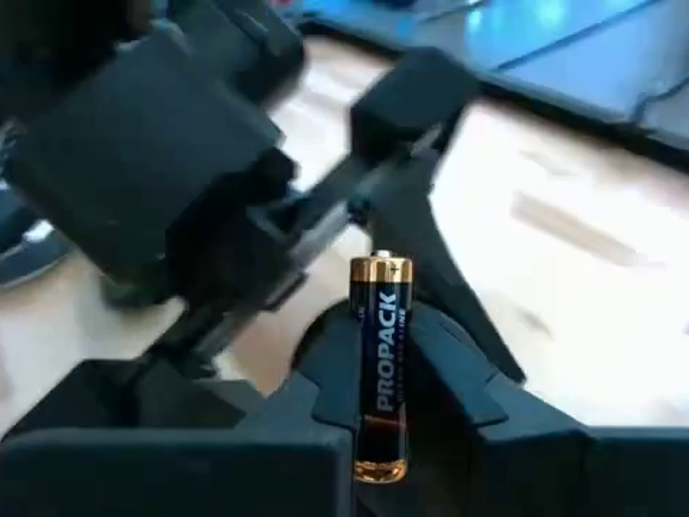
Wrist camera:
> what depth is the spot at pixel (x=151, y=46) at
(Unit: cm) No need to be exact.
Around 10 centimetres
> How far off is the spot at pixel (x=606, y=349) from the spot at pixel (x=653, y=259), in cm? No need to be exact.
Around 8 centimetres
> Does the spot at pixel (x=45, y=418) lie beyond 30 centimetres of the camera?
No
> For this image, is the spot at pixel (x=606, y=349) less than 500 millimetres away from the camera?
Yes
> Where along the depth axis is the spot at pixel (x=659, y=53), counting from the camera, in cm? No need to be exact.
Around 228 centimetres
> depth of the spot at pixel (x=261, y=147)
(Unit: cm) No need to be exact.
Around 10 centimetres
